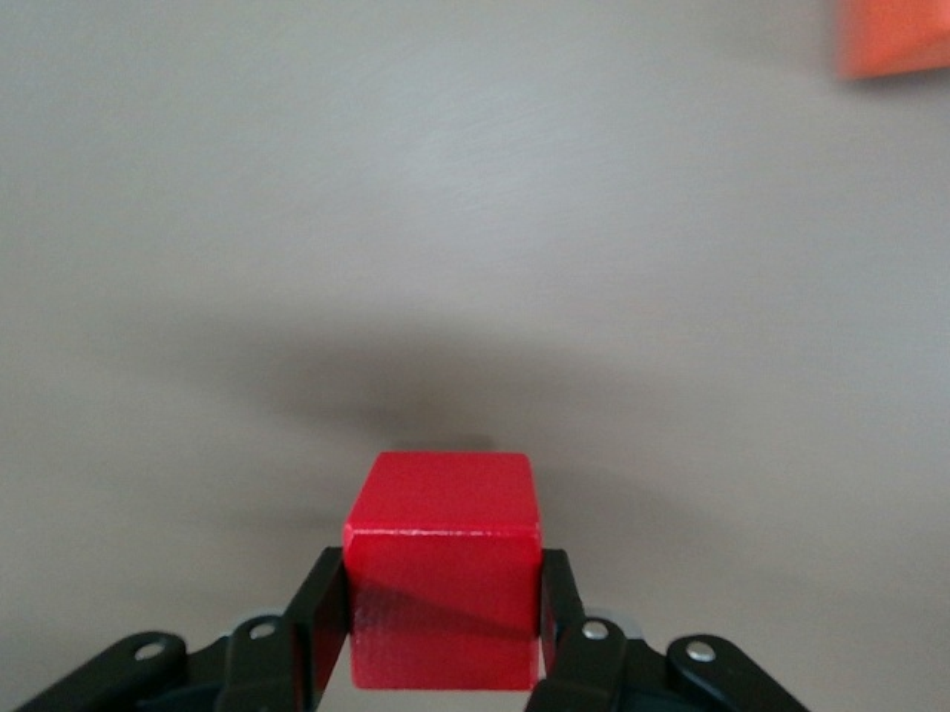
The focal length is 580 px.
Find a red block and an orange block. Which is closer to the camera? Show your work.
Red block: at (443, 525), depth ≈ 14.2 cm
Orange block: at (888, 36), depth ≈ 18.7 cm
Comparison: 14.2 < 18.7
Closer to the camera: red block
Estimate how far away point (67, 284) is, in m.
0.205
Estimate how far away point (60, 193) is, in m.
0.199
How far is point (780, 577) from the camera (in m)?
0.237
